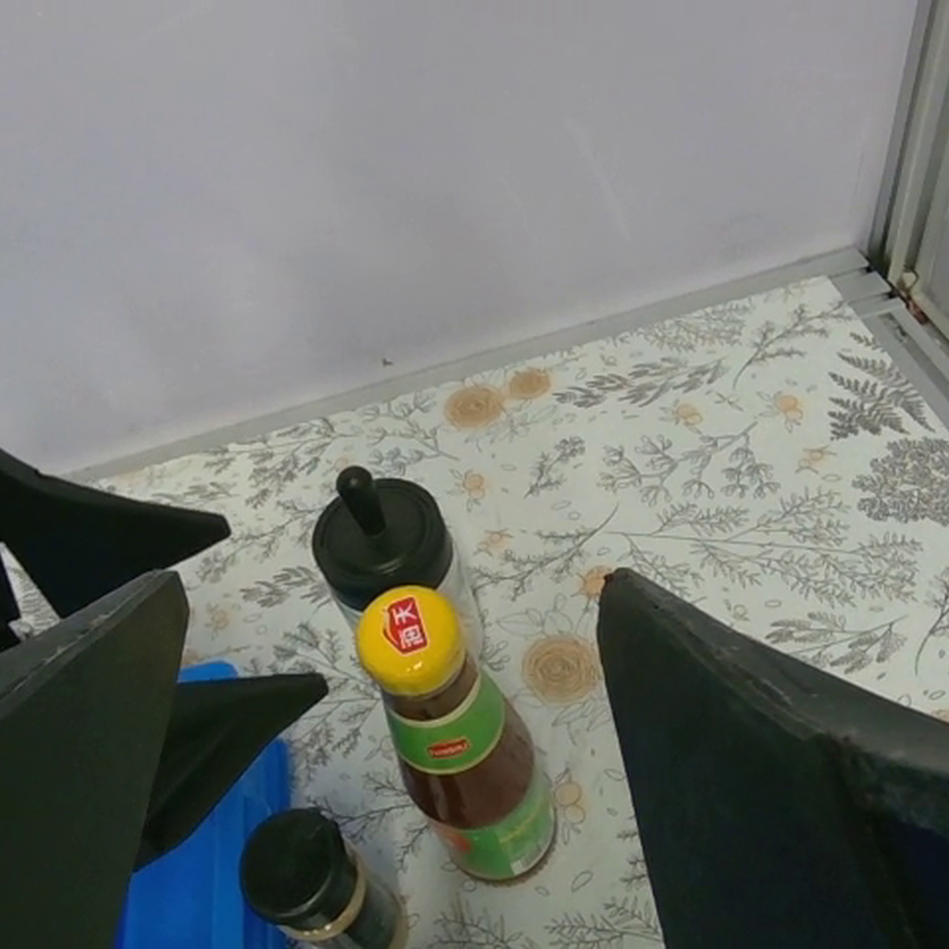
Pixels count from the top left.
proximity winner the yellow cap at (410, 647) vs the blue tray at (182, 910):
the yellow cap
